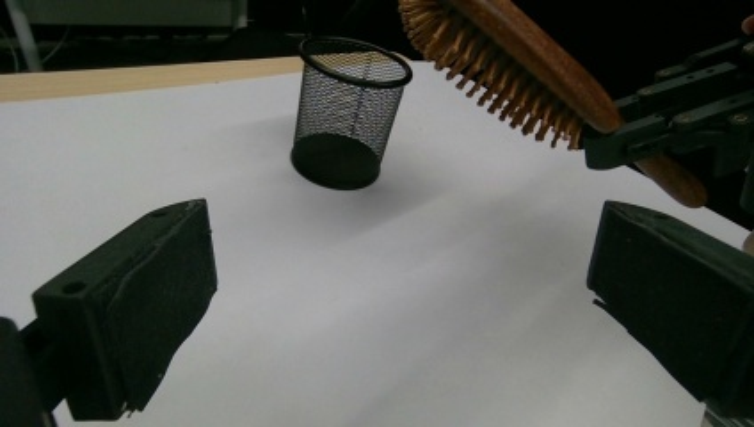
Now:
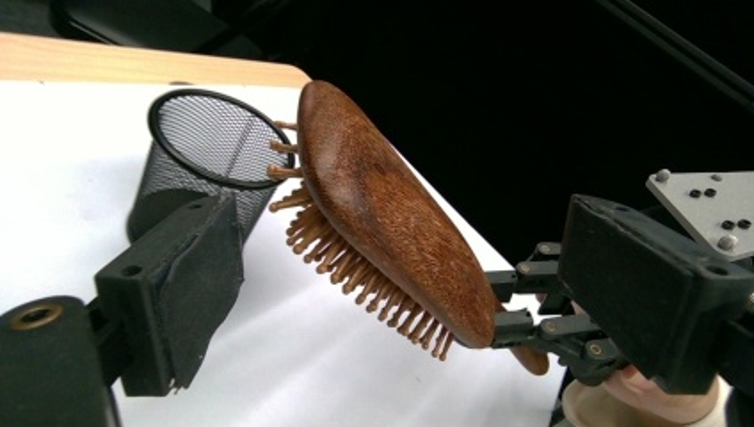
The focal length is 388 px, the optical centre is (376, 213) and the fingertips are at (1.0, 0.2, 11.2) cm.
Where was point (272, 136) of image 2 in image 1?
[391, 61]
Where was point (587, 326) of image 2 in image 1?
[728, 106]
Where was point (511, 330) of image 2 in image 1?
[641, 134]
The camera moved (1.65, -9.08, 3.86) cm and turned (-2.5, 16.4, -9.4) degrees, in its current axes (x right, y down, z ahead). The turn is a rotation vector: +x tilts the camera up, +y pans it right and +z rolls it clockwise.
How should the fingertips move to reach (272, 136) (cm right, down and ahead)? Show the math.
In image 1: (391, 61)
Lens distortion: small
With the camera's turn undone = (391, 61) rotated by (2.5, -16.4, 9.4) degrees = (305, 33)
Disparity in y = 33 - 136 = -103 px
Pixels from centre = 33 - 213 = -180 px
Depth = (focal length * move down - pixels from centre * move ahead) / disparity = (388 * (-9.08) - (-180) * 3.86) / (-103) = (-3523.04 - (-694.8)) / (-103) = -2828.24 / (-103) = 27.5 cm
Right of the camera = (x - centre x) * depth / focal length = (272 - 376) * 27.5 / 388 = -7.4 cm
Down from the camera = (y - centre y) * depth / focal length = (136 - 213) * 27.5 / 388 = -5.5 cm
Offset = (right, down, depth) - fingertips = (-7.4, -5.5, 27.5) - (1.0, 0.2, 11.2) = (-8.4, -5.7, 16.3) cm
If I closed now, would that point be between the fingertips? no
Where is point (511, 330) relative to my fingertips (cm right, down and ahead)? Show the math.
In image 1: (641, 134)
Lens distortion: small
With the camera's turn undone = (641, 134) rotated by (2.5, -16.4, 9.4) degrees = (512, 159)
Disparity in y = 159 - 330 = -171 px
Pixels from centre = 159 - 213 = -54 px
Depth = (focal length * move down - pixels from centre * move ahead) / disparity = (388 * (-9.08) - (-54) * 3.86) / (-171) = (-3523.04 - (-208.44)) / (-171) = -3314.6 / (-171) = 19.4 cm
Right of the camera = (x - centre x) * depth / focal length = (511 - 376) * 19.4 / 388 = 6.8 cm
Down from the camera = (y - centre y) * depth / focal length = (330 - 213) * 19.4 / 388 = 5.8 cm
Offset = (right, down, depth) - fingertips = (6.8, 5.8, 19.4) - (1.0, 0.2, 11.2) = (5.8, 5.6, 8.2) cm
If I closed now, would that point be between the fingertips? no
